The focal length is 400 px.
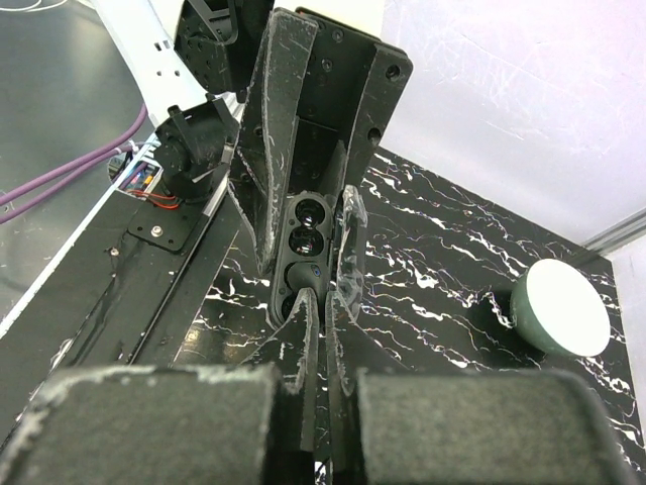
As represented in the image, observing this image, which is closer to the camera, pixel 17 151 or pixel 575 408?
pixel 575 408

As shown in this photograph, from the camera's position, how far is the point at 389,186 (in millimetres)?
688

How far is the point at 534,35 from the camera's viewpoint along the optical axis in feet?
1.835

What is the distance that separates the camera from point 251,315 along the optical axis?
496 millimetres

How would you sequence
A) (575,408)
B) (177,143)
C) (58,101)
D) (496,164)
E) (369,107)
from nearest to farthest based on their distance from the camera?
(575,408) → (369,107) → (177,143) → (58,101) → (496,164)

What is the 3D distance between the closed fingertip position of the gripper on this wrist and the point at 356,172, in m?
0.082

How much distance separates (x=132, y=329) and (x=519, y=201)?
2.341ft

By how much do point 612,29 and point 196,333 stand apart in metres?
0.671

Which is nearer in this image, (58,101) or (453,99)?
(58,101)

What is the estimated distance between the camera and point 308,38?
0.607 feet

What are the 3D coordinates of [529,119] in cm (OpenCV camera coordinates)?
(34.0, -21.3, 65.9)

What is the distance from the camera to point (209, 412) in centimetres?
3.7

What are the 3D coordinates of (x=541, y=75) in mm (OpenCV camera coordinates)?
(328, -262, 599)

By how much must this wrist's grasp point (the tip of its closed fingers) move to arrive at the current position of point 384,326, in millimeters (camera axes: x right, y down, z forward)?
(82, 92, 404)

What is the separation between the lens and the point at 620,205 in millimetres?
740

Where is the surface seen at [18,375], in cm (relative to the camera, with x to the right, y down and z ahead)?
(-30.2, 12.6, 38.3)

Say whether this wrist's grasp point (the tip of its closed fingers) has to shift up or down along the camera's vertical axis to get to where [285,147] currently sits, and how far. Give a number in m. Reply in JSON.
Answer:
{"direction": "up", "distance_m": 0.067}

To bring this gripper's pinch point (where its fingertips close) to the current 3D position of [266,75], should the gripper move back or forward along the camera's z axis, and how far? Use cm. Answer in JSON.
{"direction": "forward", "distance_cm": 3.7}

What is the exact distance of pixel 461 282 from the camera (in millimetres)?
641

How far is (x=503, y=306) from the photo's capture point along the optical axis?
2.124ft

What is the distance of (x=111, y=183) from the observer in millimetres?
515

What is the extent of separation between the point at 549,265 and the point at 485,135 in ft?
0.826

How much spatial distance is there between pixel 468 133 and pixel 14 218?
0.692 m

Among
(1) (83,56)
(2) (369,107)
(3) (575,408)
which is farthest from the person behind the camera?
(1) (83,56)

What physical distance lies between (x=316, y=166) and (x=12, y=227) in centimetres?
41.4

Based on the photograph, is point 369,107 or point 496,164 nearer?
point 369,107

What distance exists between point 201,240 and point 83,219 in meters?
0.141
